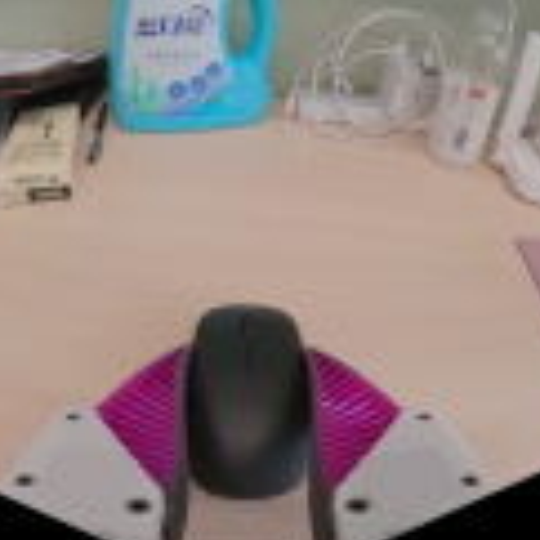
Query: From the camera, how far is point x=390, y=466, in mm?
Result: around 85 millimeters
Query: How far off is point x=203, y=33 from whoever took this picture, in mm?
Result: around 321 millimeters
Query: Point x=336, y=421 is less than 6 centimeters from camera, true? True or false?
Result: false
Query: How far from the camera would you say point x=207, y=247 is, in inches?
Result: around 11 inches
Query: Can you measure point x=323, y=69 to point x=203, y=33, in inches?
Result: around 7 inches
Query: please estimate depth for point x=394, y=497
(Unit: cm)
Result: around 7 centimeters
